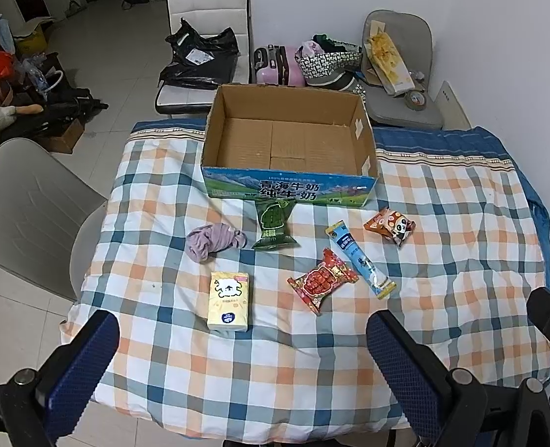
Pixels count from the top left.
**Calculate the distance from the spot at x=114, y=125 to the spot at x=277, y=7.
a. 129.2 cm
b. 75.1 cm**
a

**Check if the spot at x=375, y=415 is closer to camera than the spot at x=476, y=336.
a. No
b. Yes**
b

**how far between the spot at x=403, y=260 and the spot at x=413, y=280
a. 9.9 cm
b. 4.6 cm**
b

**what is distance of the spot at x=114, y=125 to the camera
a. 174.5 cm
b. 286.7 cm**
a

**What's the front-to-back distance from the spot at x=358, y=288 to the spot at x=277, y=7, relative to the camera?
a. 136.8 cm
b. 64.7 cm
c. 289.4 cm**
b

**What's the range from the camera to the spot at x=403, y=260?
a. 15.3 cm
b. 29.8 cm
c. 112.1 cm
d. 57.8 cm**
d

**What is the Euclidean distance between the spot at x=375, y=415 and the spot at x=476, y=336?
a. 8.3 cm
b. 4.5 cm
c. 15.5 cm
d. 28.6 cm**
d

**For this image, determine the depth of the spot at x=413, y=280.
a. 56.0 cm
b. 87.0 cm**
a

